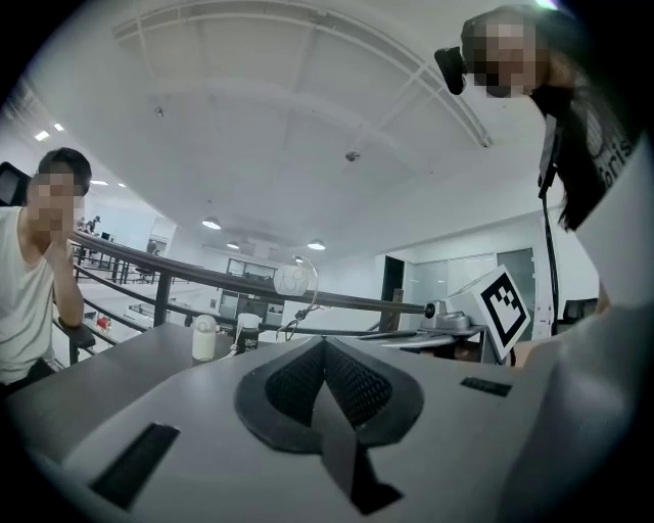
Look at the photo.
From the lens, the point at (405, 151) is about 233.2 cm away.
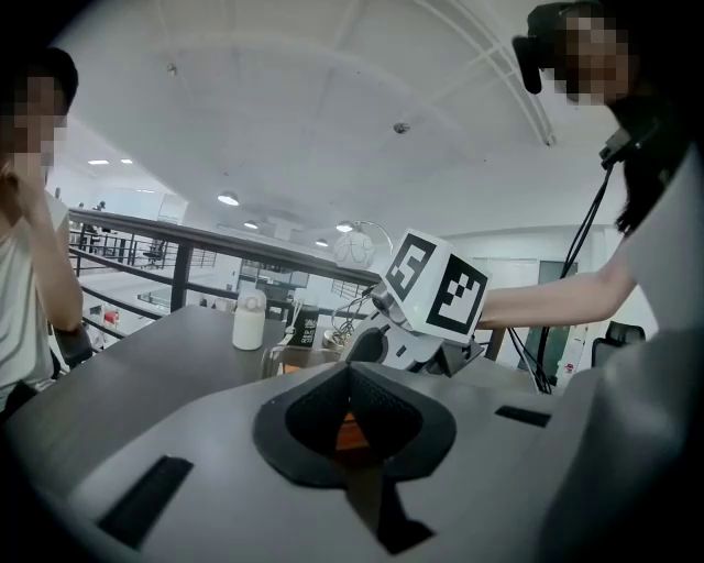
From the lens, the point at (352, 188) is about 370.6 cm away.
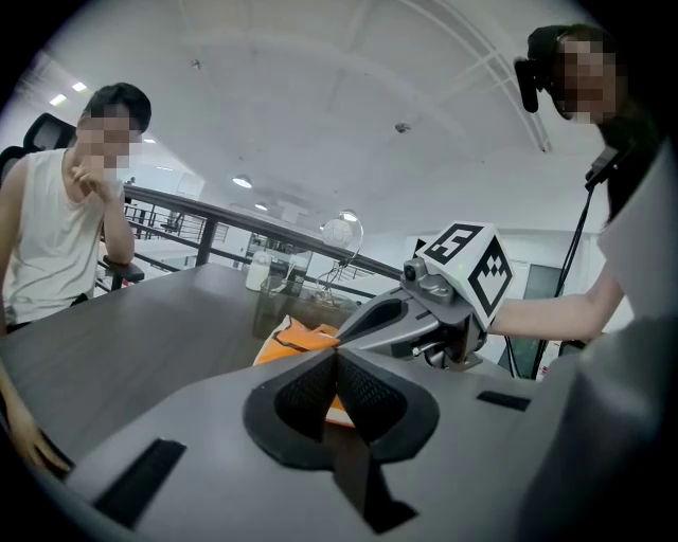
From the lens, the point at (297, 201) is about 487.6 cm away.
